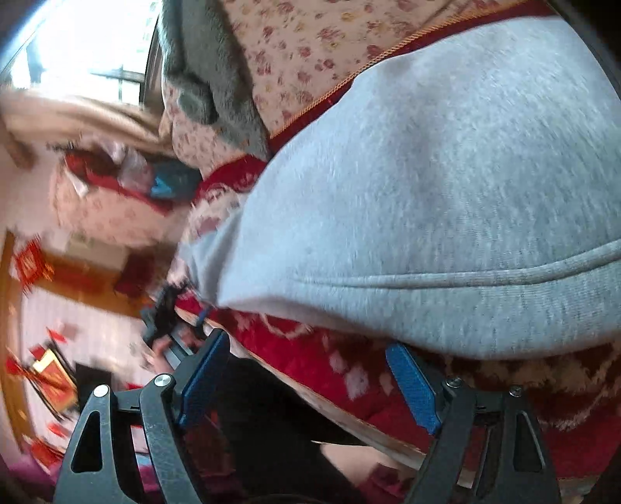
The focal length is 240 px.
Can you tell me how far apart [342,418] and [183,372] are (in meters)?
0.162

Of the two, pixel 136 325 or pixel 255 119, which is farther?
pixel 136 325

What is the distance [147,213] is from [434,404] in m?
1.788

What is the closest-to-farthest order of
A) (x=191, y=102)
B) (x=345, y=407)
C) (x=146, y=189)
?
(x=345, y=407)
(x=191, y=102)
(x=146, y=189)

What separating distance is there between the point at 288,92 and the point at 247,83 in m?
0.134

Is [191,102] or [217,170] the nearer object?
[191,102]

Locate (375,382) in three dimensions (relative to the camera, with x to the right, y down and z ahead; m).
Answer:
(0.053, 0.088, 0.162)

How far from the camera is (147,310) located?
15.88 inches

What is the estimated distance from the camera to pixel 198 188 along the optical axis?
2.717 ft

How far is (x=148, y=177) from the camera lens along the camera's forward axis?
921 millimetres

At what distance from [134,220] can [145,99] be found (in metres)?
0.858

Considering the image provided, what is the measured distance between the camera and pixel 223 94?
45.1cm

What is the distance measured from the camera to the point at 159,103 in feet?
2.725

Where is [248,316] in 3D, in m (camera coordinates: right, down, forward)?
(-0.095, 0.082, 0.381)

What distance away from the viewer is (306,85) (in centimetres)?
38.8

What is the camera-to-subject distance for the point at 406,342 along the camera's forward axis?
0.371 ft

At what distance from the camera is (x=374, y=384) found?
162 millimetres

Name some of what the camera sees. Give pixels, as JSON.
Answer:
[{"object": "light grey fleece pants", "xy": [427, 186]}]
